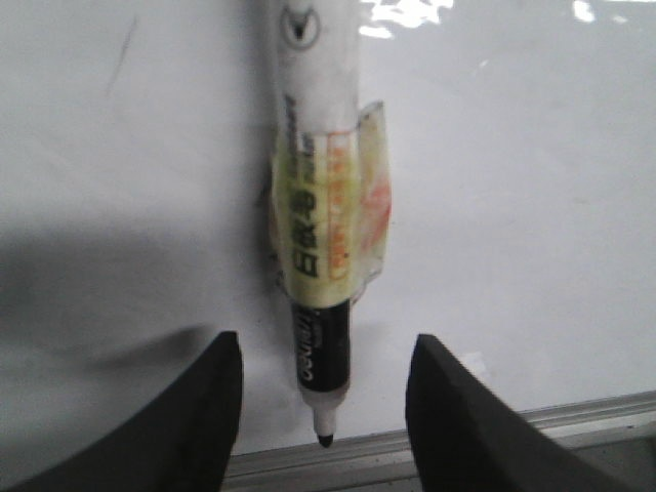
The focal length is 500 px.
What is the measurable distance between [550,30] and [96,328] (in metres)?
0.134

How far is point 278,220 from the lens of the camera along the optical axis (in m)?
0.104

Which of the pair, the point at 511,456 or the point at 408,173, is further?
the point at 408,173

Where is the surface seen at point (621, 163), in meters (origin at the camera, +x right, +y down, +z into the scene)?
(0.079, -0.017, 0.138)

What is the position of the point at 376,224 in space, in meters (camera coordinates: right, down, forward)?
(0.012, 0.000, 0.126)

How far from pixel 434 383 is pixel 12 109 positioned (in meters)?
0.102

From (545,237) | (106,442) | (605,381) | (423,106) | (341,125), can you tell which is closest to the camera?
(106,442)

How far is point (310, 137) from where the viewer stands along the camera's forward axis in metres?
0.091

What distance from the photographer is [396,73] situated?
0.374ft

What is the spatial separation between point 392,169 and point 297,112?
0.141 ft

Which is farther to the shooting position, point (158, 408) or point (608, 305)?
point (608, 305)

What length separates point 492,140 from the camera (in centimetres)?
12.7

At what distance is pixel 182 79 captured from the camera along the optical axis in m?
0.108

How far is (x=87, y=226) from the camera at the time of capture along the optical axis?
0.120m

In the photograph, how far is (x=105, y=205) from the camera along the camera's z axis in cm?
11.8

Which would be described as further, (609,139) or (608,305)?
(608,305)

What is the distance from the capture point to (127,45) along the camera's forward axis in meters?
0.103

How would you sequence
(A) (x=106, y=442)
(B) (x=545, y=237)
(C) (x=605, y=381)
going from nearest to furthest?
(A) (x=106, y=442), (B) (x=545, y=237), (C) (x=605, y=381)

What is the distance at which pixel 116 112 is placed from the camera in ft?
0.357

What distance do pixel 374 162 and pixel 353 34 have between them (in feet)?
0.111

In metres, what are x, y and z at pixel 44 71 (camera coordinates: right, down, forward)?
(-0.057, -0.031, 0.103)

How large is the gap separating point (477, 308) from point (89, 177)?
112mm

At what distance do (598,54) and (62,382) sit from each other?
0.162m
